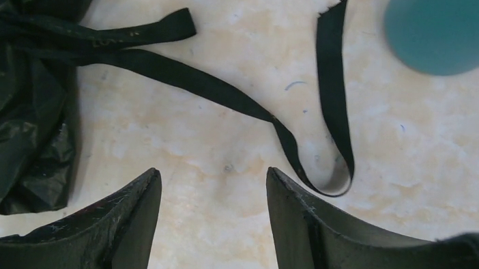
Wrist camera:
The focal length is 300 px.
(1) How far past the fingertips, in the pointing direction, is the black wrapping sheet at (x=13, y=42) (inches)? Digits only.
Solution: 5.8
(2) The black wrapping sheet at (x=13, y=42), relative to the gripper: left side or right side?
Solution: left
